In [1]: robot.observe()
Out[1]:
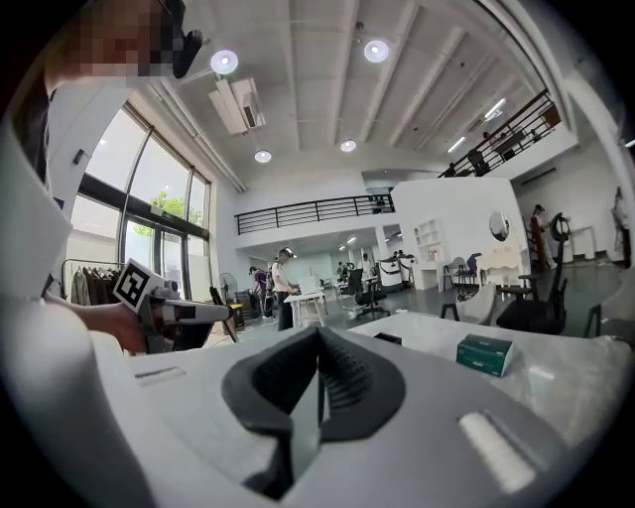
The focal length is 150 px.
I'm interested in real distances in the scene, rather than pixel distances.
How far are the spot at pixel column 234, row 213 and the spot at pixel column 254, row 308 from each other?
3.62 m
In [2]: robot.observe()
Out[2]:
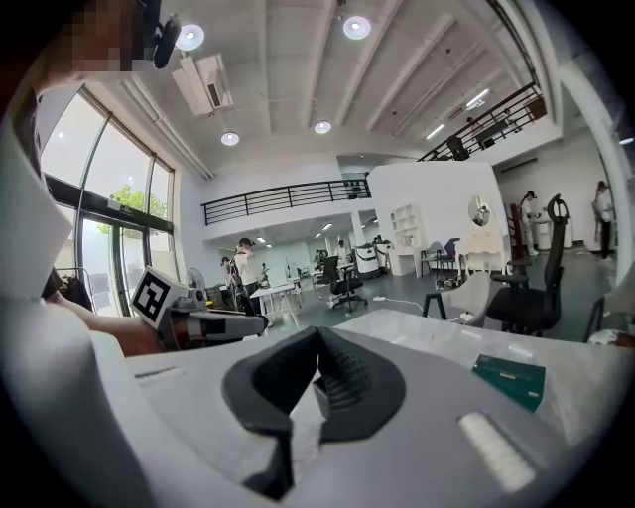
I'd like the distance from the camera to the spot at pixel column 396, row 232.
4.41 m
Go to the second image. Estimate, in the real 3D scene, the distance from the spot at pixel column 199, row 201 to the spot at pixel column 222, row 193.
0.86 m
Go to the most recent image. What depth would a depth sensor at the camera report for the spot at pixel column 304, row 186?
5.17 m
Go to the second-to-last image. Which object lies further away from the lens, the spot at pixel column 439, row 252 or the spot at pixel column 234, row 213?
The spot at pixel column 234, row 213
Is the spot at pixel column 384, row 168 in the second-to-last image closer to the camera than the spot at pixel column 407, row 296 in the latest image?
No
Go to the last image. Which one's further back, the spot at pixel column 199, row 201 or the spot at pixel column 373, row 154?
The spot at pixel column 373, row 154
